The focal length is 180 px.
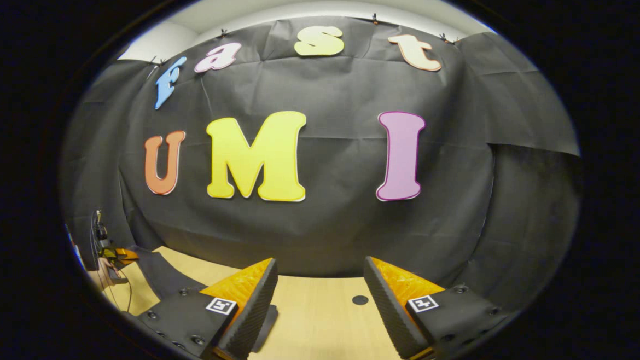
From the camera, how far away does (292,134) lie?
50.7 cm

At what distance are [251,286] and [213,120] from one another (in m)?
0.633

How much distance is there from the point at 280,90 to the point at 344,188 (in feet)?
1.386

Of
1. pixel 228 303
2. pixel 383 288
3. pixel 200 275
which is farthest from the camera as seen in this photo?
pixel 200 275

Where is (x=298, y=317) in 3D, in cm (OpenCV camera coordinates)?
(-6.2, 45.1, 35.6)

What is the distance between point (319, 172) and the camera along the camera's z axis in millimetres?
516

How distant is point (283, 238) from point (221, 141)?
1.391 ft

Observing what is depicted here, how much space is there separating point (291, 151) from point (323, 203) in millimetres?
200

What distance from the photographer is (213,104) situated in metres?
0.506

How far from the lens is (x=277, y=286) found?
51.2cm

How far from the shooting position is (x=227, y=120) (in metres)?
0.508

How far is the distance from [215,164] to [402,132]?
63.1cm

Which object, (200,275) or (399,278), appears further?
(200,275)

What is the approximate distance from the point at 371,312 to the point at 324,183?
49.1cm

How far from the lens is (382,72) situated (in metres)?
0.493

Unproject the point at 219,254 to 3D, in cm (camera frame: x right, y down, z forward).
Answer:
(-41.8, 34.2, 57.2)

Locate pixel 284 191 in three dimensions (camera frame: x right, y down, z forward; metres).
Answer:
(-0.109, 0.040, 0.522)

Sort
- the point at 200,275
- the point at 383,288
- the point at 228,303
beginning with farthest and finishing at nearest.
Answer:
the point at 200,275 > the point at 383,288 > the point at 228,303

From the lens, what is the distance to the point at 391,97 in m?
0.494

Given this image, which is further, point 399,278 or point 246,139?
point 246,139

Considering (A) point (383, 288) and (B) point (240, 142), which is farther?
(B) point (240, 142)

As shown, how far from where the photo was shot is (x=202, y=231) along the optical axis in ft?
1.807

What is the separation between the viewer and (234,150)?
1.694ft
